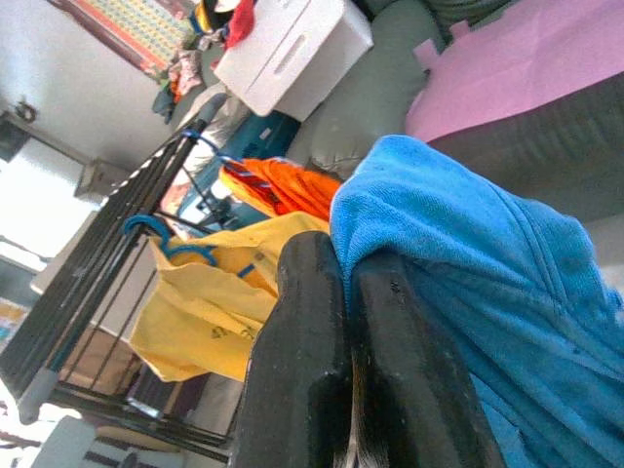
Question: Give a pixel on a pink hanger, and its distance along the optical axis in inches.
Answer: No pink hanger visible.

